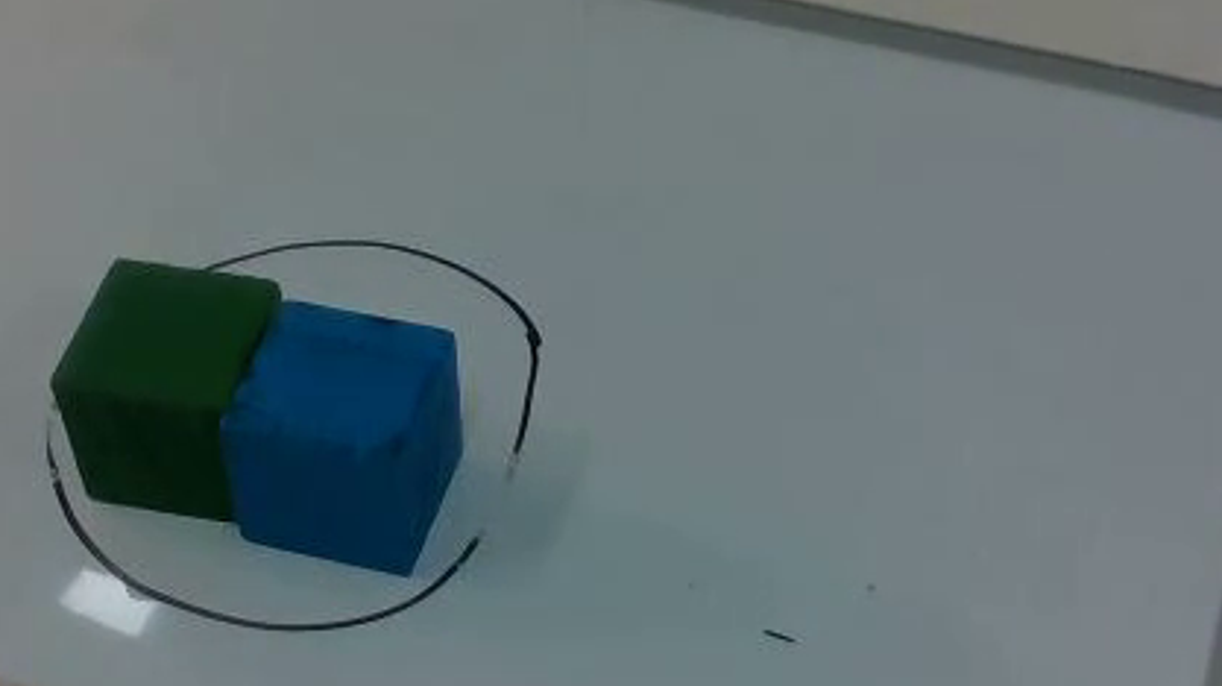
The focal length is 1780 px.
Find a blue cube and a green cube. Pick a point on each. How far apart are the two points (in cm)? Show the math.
Blue cube: pixel (341, 426), depth ≈ 45.9 cm
Green cube: pixel (159, 353), depth ≈ 48.0 cm
Offset across the image ≈ 5.5 cm
Depth offset = 48.0 − 45.9 = 2.1 cm
Straight-line distance = √(offset across the image² + depth offset²) = √(5.5² + 2.1²) = 5.9 cm
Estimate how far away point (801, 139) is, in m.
0.614
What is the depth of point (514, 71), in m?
0.643
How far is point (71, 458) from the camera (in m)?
0.523
